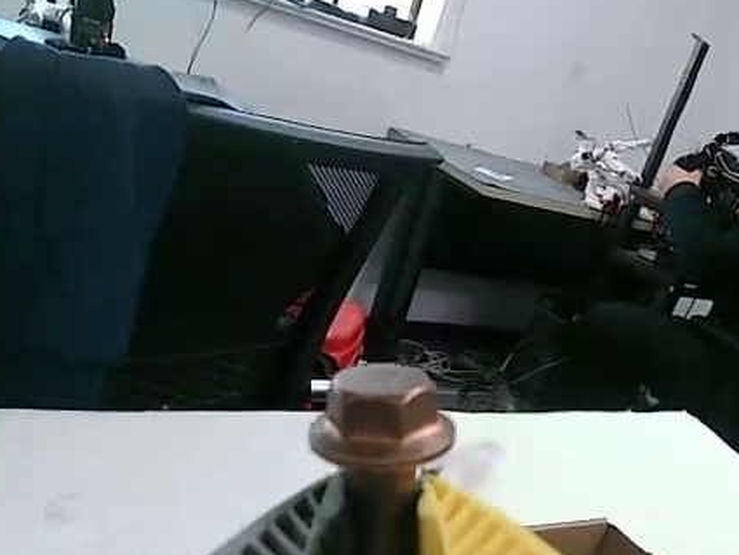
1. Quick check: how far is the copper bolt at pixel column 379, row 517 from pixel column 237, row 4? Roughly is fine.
86 inches
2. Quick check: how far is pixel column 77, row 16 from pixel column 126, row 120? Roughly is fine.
29 inches
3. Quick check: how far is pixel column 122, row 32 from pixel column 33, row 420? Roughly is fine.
70 inches
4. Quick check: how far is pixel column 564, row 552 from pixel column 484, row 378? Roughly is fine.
92 inches
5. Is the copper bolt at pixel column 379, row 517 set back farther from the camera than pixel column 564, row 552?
No
